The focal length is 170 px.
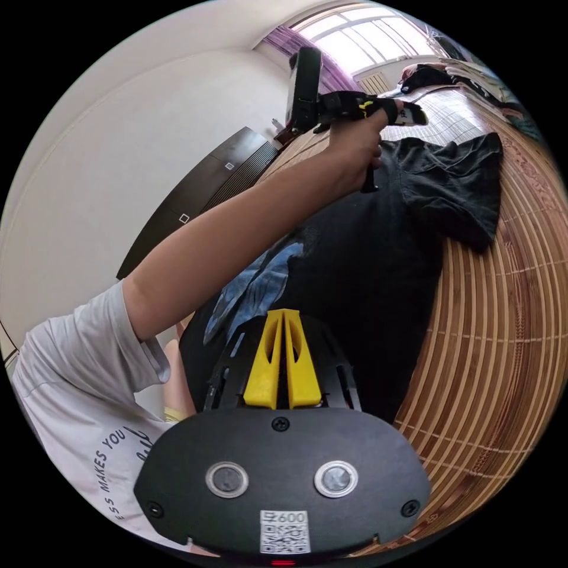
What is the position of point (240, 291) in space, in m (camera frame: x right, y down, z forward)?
(-0.112, -0.002, 0.436)

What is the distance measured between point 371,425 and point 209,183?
6.981ft

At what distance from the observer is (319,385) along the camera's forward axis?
0.200 feet

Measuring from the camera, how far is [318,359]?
0.073m

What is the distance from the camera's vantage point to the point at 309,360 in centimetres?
7.3

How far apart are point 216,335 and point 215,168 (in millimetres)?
1999

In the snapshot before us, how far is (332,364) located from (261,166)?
2.430 meters

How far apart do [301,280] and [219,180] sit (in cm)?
193.3

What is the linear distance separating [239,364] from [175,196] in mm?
2006

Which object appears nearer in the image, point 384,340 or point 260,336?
point 260,336

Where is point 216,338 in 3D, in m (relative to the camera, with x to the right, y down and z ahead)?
(-0.185, 0.128, 0.435)

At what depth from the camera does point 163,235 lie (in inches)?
53.63

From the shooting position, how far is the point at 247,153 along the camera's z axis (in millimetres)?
1707

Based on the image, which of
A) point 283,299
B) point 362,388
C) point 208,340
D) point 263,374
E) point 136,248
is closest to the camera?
point 263,374

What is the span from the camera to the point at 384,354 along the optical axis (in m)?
0.160

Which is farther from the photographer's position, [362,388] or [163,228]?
[163,228]

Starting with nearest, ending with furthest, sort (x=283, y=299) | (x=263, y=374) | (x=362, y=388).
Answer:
(x=263, y=374) → (x=362, y=388) → (x=283, y=299)

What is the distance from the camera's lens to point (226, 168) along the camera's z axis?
1607 millimetres

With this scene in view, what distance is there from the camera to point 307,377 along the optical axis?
0.065 meters

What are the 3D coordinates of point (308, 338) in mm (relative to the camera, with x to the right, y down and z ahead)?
(14, 24, 86)

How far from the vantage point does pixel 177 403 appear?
1.491ft

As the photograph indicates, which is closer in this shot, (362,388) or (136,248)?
(362,388)

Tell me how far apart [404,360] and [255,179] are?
7.414 feet
